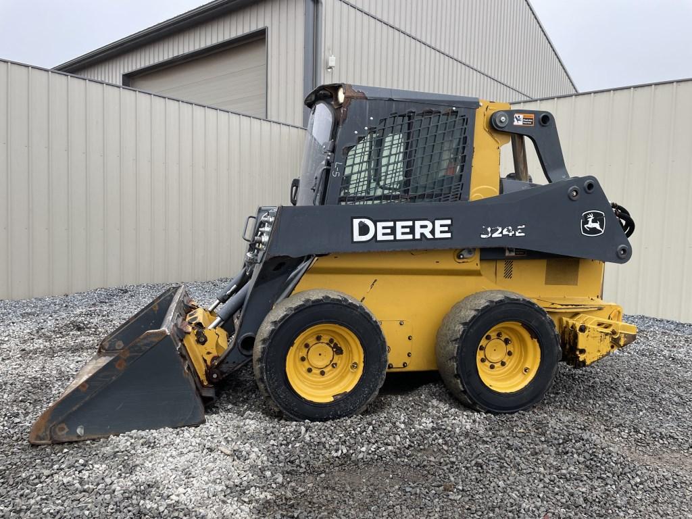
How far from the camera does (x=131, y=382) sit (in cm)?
309

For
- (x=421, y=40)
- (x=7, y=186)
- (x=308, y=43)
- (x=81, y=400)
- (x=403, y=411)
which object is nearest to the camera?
(x=81, y=400)

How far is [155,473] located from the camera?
2668 millimetres

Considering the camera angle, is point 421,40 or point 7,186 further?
point 421,40

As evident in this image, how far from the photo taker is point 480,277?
3920mm

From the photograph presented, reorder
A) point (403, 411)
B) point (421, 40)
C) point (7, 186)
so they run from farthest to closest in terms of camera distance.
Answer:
point (421, 40) → point (7, 186) → point (403, 411)

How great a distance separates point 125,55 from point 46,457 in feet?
52.5

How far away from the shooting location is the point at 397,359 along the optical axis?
3.80 metres

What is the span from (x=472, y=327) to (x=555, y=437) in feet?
2.77

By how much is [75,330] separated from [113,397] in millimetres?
3476

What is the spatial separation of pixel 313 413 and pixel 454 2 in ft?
48.2

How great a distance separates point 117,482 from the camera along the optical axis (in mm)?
2570

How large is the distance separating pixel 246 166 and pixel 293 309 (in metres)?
7.69

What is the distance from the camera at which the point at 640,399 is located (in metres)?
4.23

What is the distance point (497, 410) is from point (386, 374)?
1082 mm

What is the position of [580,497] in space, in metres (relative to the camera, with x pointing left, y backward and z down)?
(-1.20, -2.65, 1.22)

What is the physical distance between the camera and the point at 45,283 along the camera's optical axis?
7.80 m

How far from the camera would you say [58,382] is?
4.14 metres

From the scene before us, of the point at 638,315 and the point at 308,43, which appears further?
the point at 308,43

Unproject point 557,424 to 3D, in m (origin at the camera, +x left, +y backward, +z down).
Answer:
(-1.40, -3.43, 1.09)

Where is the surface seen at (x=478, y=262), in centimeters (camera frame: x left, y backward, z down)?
(-99, -386, 2)

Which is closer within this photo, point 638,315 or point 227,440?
point 227,440

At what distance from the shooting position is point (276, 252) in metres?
3.41
